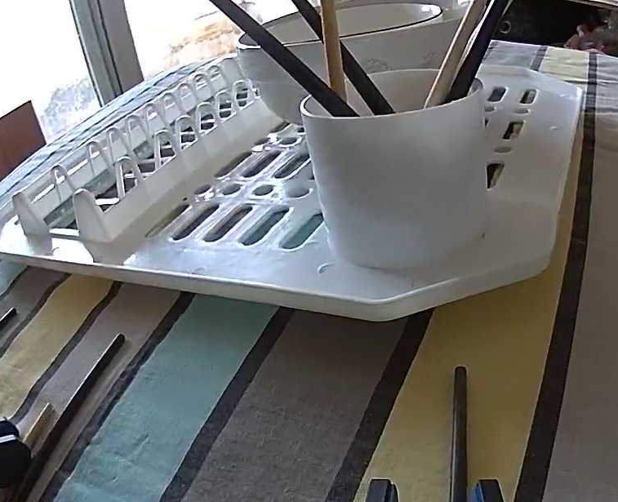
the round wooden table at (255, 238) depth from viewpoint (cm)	Not visible.
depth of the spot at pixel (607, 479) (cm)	11.3
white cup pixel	(402, 175)
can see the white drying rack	Yes.
